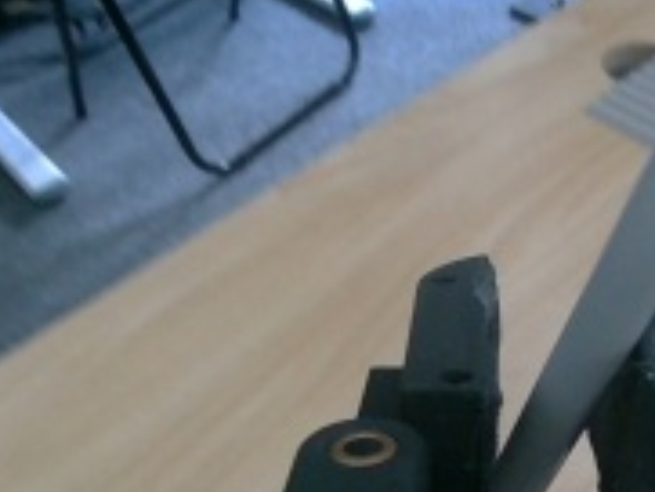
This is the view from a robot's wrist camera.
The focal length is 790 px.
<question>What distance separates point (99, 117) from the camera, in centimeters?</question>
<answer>That's 170.5 cm.</answer>
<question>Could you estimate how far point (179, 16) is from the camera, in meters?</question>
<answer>Point (179, 16) sits about 1.925 m away.</answer>
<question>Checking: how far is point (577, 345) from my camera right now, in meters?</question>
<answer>I'd estimate 0.080 m.</answer>
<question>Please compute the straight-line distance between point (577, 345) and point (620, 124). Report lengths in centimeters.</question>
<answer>I get 41.2 cm.</answer>
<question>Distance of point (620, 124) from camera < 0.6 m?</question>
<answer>Yes.</answer>
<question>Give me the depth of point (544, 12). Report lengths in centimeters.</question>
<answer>Close to 165.4 cm.</answer>
